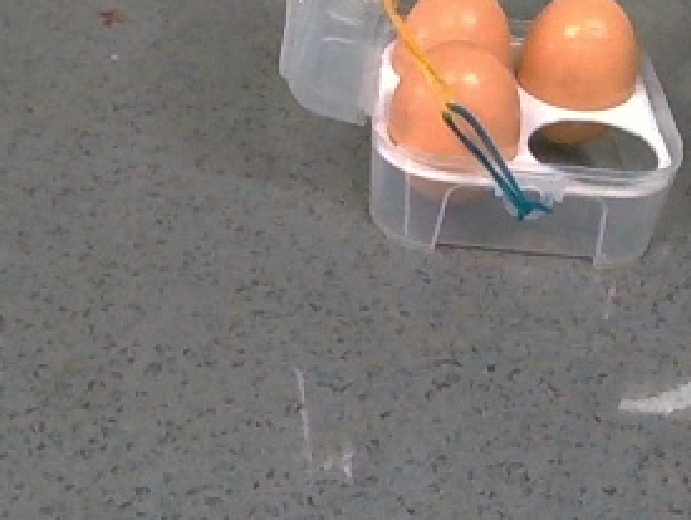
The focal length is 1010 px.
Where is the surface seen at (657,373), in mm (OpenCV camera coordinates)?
(90, 32, 299)

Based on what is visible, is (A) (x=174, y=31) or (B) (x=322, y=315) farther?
(A) (x=174, y=31)

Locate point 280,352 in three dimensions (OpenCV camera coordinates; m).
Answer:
(-0.019, 0.026, 0.294)

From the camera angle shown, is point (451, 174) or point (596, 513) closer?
point (596, 513)

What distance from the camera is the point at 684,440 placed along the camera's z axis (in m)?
0.281

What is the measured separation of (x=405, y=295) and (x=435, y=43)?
3.46 inches

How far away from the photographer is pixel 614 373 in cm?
29.8

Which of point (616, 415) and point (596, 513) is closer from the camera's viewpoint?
point (596, 513)

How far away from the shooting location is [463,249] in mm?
336

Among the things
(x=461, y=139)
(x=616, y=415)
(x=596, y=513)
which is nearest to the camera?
(x=596, y=513)

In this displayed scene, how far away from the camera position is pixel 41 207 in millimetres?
339

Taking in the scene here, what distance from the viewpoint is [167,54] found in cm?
42.6

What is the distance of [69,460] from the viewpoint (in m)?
0.260

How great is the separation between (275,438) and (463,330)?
70 millimetres

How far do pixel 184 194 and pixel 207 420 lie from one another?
10.2 cm

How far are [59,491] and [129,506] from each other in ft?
0.060

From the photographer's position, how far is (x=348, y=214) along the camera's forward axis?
13.65 inches

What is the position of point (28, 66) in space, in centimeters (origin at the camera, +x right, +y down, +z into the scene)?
(-13.3, -8.1, 41.1)

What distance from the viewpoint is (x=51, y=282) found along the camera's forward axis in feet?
1.017

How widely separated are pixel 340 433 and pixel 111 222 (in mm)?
113

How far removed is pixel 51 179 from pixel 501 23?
0.169 meters

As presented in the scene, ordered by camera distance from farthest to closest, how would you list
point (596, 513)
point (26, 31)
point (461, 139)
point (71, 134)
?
point (26, 31)
point (71, 134)
point (461, 139)
point (596, 513)

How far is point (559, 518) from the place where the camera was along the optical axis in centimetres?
25.8
